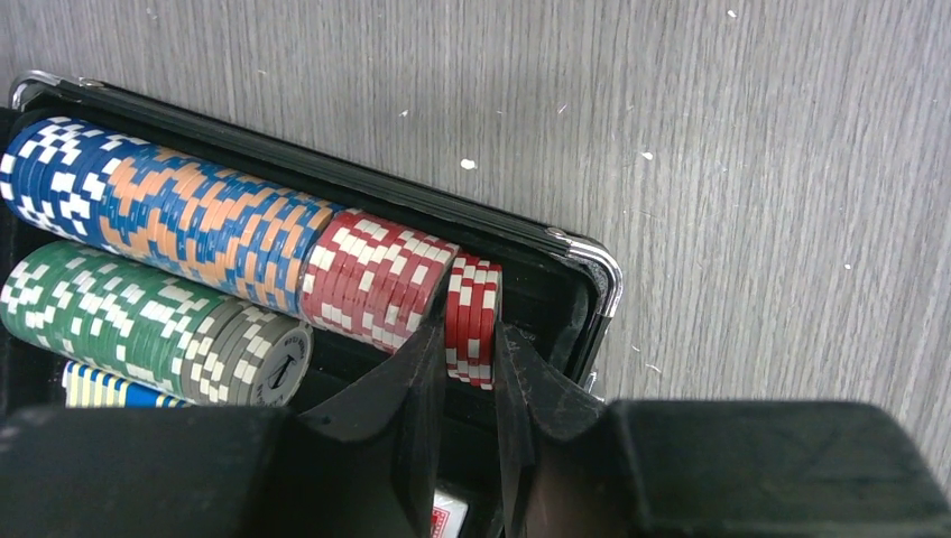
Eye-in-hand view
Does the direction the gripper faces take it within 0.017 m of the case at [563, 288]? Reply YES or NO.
NO
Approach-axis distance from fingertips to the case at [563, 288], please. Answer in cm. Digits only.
0.8
